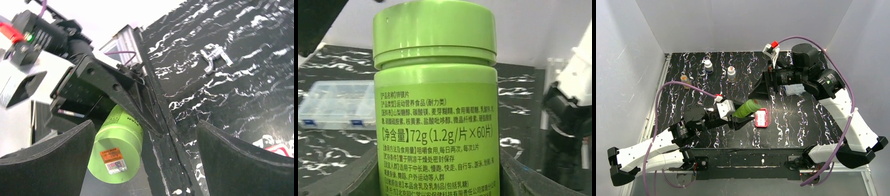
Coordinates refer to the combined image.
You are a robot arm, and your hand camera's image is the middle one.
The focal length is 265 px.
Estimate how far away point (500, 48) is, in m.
0.740
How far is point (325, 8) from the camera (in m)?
0.149
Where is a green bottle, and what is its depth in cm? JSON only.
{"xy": [437, 143], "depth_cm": 8.7}
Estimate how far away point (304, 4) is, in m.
0.141
